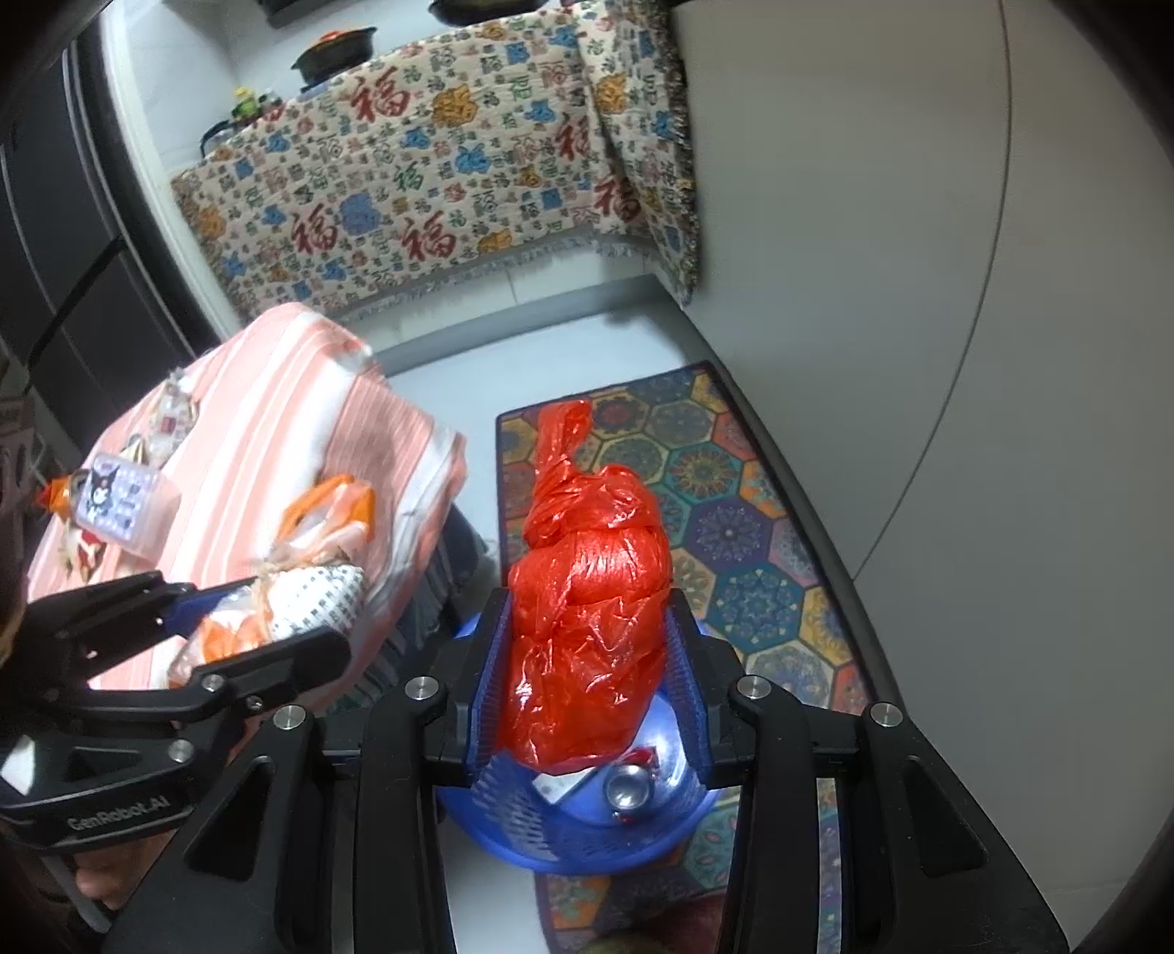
The red plastic bag seen at x=593, y=581 is staying where it is; to get the striped pink-and-white cloth seen at x=299, y=405 there, must it go farther from the camera or closer to it? Answer: closer
Is the red plastic bag seen at x=593, y=581 under 0.08 m across? Answer: yes
The striped pink-and-white cloth seen at x=299, y=405 is the goal: which vertical direction on screen gets the red plastic bag seen at x=593, y=581 there? Answer: up
Relative to the red plastic bag seen at x=593, y=581, which way is the striped pink-and-white cloth seen at x=299, y=405 in the photo: right or left? Answer: left
